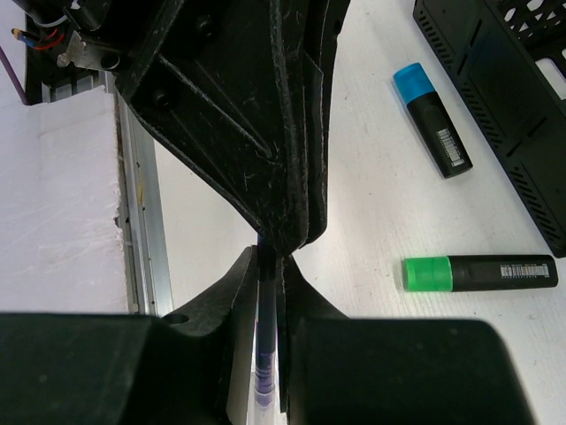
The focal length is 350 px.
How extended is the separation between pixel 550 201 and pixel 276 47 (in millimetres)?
240

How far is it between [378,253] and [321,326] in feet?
0.868

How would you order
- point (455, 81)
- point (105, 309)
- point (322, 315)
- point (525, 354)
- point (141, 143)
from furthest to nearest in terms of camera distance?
point (141, 143) → point (105, 309) → point (455, 81) → point (525, 354) → point (322, 315)

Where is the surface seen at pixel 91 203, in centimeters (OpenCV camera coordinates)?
(-20.0, -1.5, 35.9)

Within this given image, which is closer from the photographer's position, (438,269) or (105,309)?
(438,269)

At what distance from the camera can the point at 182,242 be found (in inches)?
12.94

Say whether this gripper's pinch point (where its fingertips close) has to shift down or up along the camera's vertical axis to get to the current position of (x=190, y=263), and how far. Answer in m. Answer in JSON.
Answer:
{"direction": "down", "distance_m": 0.026}

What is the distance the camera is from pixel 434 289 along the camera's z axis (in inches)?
10.32

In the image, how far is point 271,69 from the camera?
10.4 centimetres

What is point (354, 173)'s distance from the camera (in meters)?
0.308

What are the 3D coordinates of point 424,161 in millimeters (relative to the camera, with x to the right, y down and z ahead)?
(122, -48, 297)

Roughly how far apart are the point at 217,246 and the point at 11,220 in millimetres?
249

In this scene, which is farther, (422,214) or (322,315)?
(422,214)

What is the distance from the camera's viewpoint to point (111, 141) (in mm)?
373

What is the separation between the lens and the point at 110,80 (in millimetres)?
396

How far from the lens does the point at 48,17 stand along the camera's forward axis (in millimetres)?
403

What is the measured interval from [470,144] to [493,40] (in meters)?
0.085

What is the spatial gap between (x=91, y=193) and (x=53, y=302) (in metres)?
0.115

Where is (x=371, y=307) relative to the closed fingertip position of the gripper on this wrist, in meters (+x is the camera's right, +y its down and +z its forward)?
(0.078, 0.056, 0.130)

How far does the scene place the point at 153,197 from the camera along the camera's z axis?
0.353 metres

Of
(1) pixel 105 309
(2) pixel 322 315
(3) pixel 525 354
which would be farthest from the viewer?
(1) pixel 105 309

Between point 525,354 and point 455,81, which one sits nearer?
point 525,354

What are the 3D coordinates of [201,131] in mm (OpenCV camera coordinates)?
(-29, -30, 121)

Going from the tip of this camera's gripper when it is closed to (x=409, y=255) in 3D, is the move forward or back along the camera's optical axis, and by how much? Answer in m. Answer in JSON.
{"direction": "forward", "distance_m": 0.133}

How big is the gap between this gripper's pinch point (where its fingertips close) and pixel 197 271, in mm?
187

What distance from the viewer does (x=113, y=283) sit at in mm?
330

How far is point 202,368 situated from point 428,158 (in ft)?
0.951
